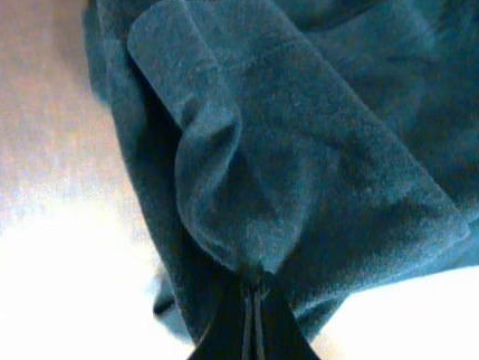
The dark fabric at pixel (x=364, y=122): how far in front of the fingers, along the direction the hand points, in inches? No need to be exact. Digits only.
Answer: 4
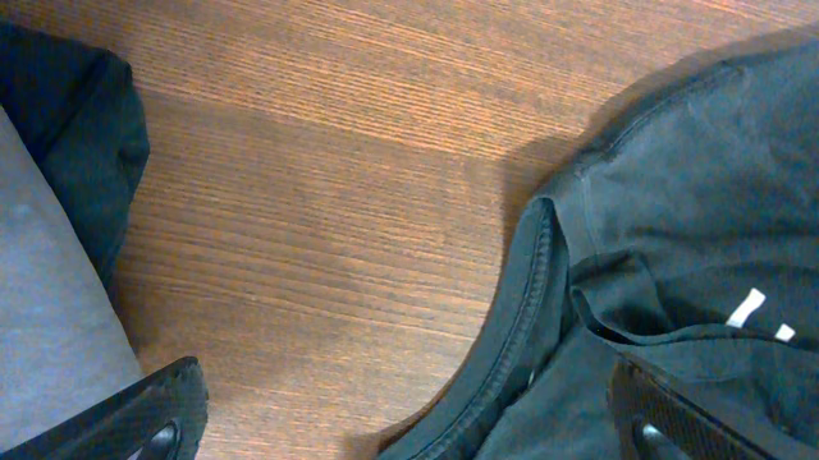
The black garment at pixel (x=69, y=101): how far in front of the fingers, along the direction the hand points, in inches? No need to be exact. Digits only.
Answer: 4
